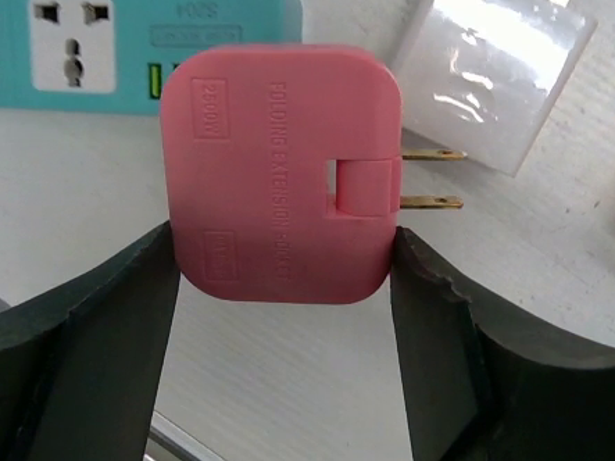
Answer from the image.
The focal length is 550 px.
depth reading for the teal power strip near (x=88, y=43):
0.195 m
object width the pink plug adapter near (x=257, y=120):
0.057 m
closer: the pink plug adapter near (x=257, y=120) or the white charger near (x=492, y=47):
the pink plug adapter
Euclidean the teal power strip near (x=88, y=43)–the pink plug adapter near (x=257, y=120):
0.101 m
